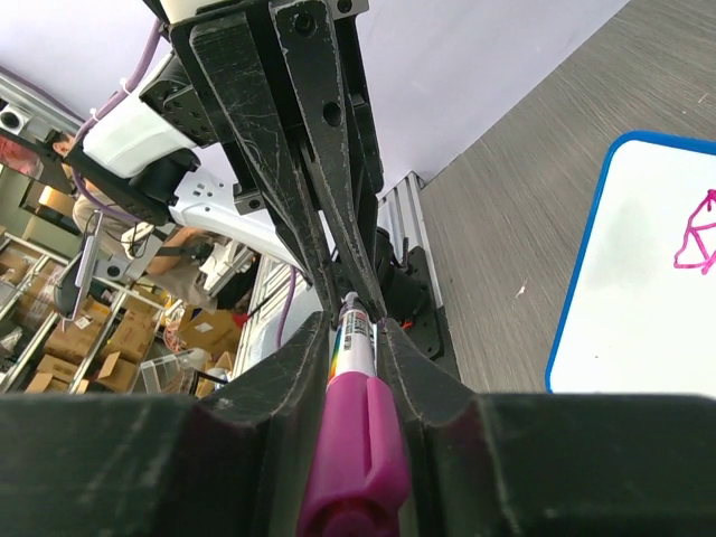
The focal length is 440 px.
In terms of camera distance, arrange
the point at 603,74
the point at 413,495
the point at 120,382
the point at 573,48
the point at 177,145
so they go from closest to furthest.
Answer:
the point at 413,495 → the point at 177,145 → the point at 603,74 → the point at 573,48 → the point at 120,382

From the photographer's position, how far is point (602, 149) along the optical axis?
0.47 m

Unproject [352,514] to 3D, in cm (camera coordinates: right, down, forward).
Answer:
(-0.1, 3.8, 6.8)

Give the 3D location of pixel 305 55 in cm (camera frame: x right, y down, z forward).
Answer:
(-1.9, -7.5, 15.2)

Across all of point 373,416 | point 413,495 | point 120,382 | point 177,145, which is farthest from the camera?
point 120,382

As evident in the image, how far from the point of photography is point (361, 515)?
6.8 centimetres

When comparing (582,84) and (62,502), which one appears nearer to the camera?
(62,502)

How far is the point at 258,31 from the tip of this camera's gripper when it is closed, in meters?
0.11

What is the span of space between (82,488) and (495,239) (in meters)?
0.54

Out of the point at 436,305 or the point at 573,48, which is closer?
the point at 436,305

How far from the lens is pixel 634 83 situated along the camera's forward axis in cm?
48.7

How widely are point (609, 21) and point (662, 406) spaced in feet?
2.35

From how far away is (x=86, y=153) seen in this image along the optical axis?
0.42m

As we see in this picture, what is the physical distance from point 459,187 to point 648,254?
0.42 m

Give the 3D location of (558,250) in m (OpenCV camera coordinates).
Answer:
(0.206, -0.019, 0.450)

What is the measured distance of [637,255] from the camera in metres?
0.26

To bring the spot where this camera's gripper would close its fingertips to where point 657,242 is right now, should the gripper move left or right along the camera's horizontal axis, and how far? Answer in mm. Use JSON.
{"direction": "right", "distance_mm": 169}

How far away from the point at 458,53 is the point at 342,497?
0.70 metres

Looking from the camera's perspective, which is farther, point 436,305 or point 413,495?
point 436,305

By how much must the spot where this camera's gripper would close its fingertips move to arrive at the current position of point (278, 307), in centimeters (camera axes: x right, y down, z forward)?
(-17.1, 6.4, 78.4)

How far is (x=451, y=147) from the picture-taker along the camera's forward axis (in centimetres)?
75.4

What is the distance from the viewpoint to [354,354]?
0.386 ft

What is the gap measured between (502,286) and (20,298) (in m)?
3.47

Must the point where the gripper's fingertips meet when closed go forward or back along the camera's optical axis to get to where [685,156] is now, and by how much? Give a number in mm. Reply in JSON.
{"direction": "forward", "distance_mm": 74}

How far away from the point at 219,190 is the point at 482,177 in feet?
1.18

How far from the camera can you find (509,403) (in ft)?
0.11

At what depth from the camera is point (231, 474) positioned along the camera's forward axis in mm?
47
